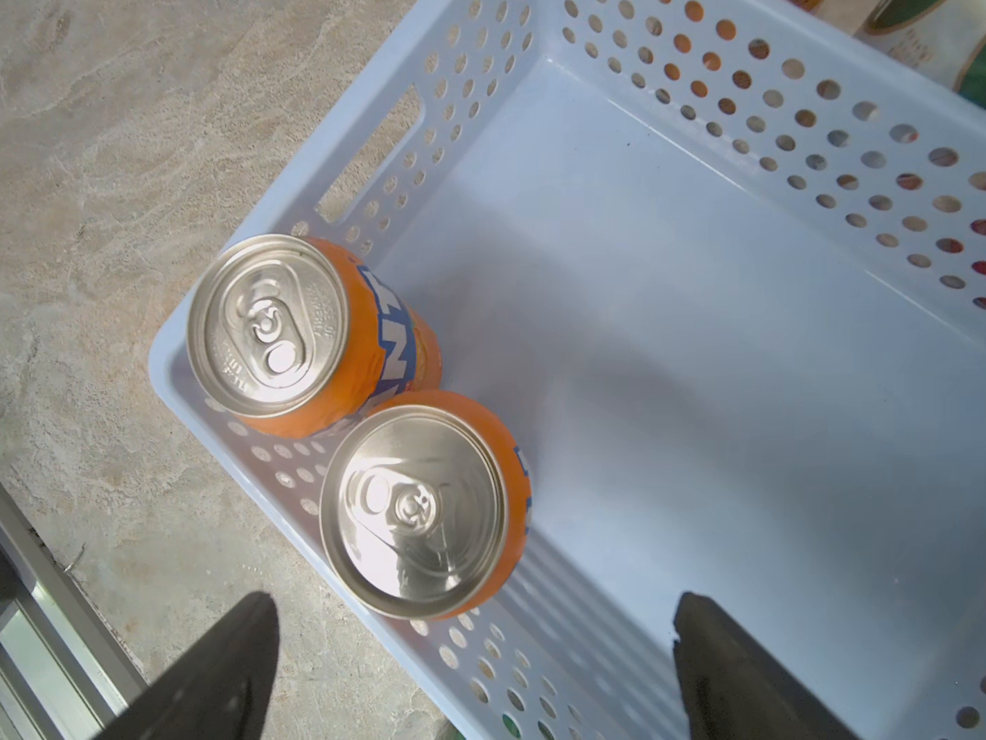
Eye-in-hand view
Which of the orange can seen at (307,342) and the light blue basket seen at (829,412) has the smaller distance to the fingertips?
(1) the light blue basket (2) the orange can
2
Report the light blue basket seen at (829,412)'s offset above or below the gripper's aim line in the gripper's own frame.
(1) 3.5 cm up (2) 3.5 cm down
2
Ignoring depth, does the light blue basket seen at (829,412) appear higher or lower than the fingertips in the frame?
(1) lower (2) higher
2
